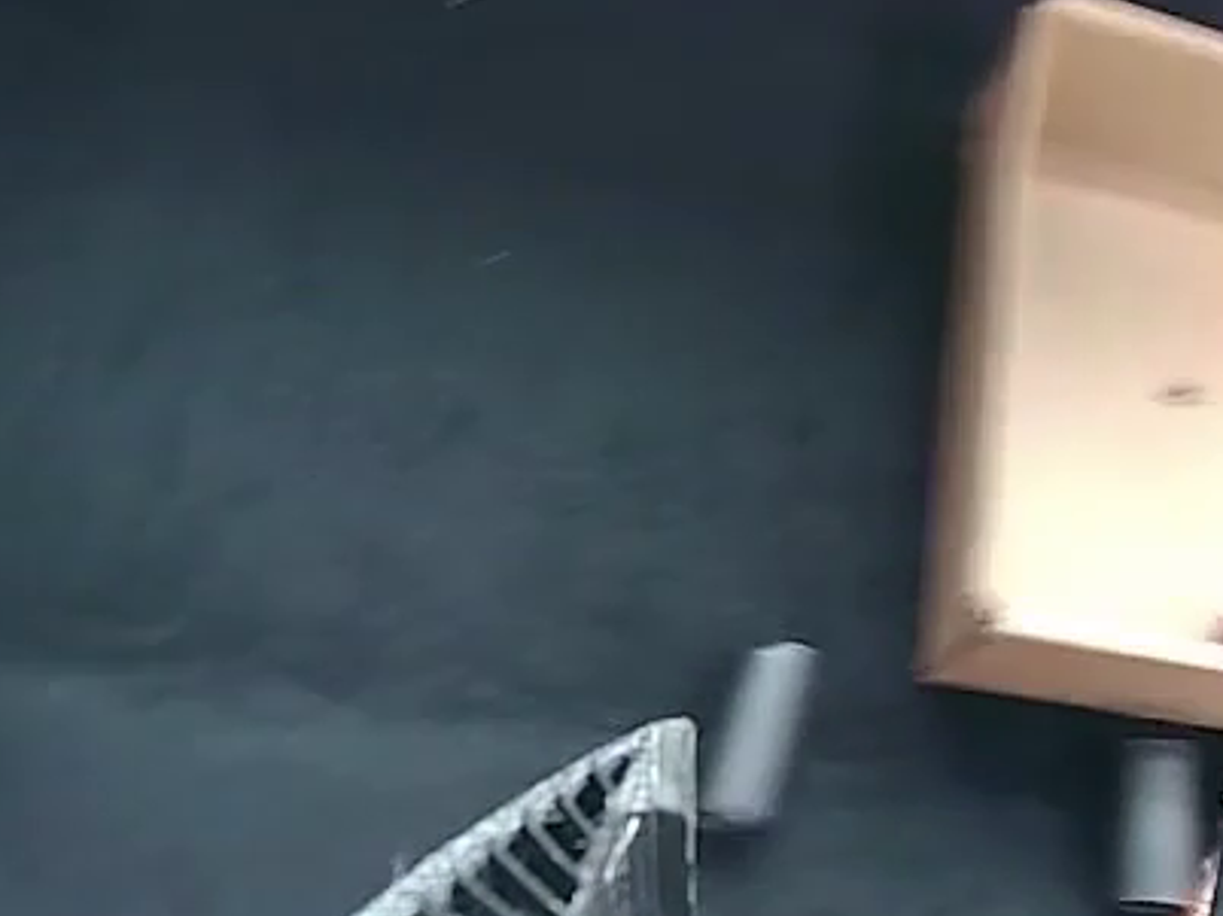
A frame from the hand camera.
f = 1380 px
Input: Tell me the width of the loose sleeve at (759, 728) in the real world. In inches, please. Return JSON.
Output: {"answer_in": 0.6}
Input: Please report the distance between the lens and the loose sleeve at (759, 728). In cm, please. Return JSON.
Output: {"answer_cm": 27.0}
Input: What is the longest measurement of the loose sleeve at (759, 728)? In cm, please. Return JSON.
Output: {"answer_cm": 3.9}
